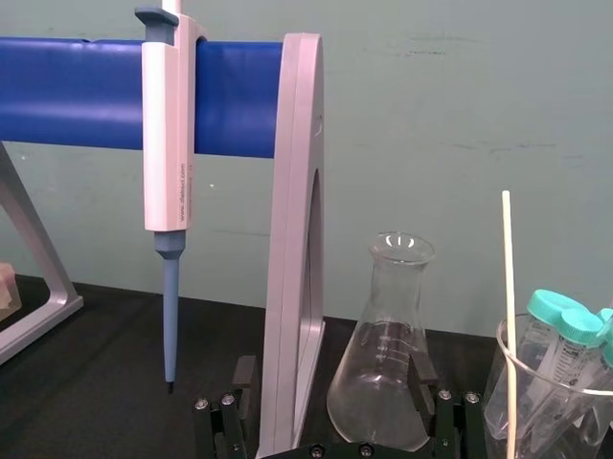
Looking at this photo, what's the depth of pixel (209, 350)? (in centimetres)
about 36.5 centimetres
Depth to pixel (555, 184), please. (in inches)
about 21.5 inches
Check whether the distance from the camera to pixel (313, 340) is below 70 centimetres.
yes
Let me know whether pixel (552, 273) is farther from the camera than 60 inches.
no
